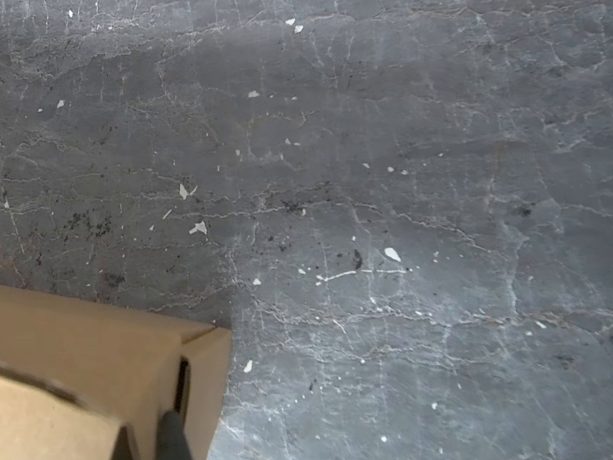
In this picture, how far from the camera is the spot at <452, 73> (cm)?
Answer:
30.6
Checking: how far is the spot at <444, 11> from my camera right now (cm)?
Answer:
31.1
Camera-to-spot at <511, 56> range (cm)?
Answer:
31.1
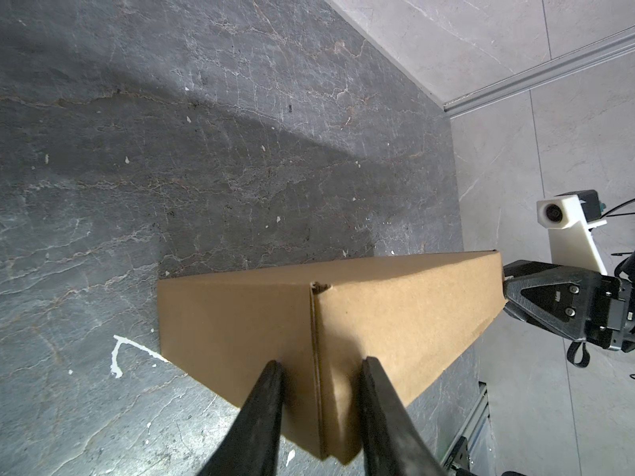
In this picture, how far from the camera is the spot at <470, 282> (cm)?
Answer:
17.7
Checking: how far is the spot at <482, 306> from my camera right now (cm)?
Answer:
19.2
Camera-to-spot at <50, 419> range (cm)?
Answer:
15.0
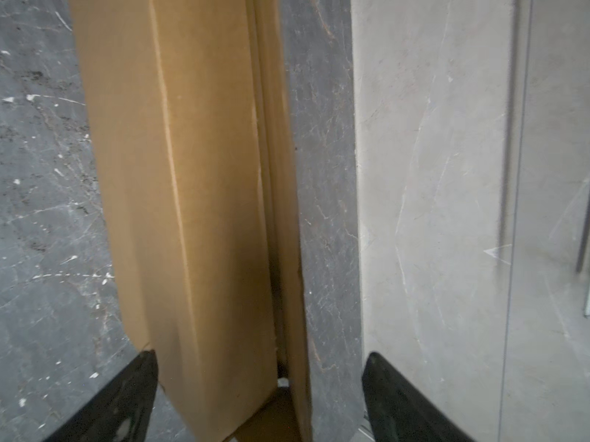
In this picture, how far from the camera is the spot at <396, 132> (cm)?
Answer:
48.7
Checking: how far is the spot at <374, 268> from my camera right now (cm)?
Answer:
56.9
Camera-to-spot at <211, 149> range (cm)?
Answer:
8.9
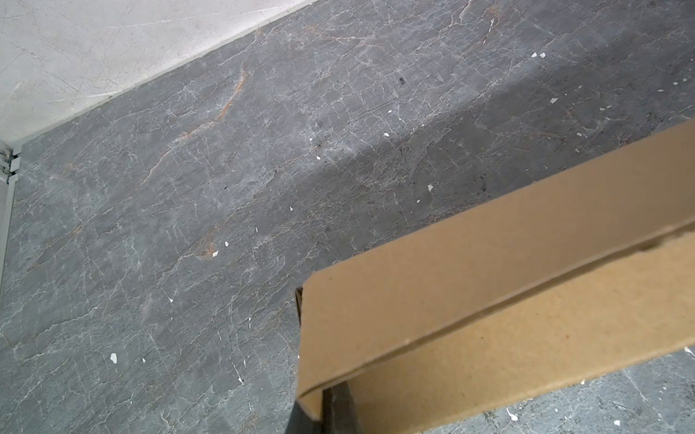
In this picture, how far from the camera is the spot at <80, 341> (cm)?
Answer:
28.1
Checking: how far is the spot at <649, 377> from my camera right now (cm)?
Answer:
21.1
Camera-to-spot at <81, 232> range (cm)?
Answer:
32.4
